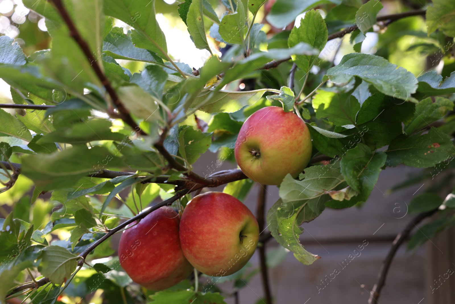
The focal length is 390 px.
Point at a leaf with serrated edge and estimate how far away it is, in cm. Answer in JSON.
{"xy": [301, 206], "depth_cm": 32.4}
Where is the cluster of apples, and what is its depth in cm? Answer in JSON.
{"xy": [216, 212], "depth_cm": 34.2}
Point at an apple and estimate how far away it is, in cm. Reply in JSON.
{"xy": [218, 234], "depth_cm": 33.5}
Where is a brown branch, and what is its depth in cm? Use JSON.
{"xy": [112, 174], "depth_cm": 32.8}
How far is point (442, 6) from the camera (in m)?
0.431
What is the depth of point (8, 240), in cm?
31.7
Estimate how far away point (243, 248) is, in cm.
34.7
